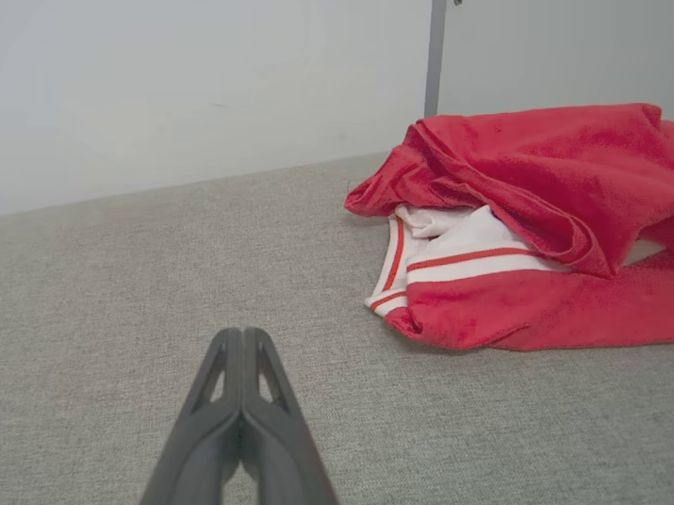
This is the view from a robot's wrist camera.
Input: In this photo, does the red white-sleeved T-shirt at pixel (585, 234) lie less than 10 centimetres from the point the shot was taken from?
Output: no
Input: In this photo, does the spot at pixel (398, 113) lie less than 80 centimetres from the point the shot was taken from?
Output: yes
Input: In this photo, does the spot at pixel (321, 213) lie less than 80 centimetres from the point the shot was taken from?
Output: yes
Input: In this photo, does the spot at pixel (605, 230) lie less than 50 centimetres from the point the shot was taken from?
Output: yes
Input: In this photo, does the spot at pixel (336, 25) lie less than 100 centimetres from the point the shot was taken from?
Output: yes
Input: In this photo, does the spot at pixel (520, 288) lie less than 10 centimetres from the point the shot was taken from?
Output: no
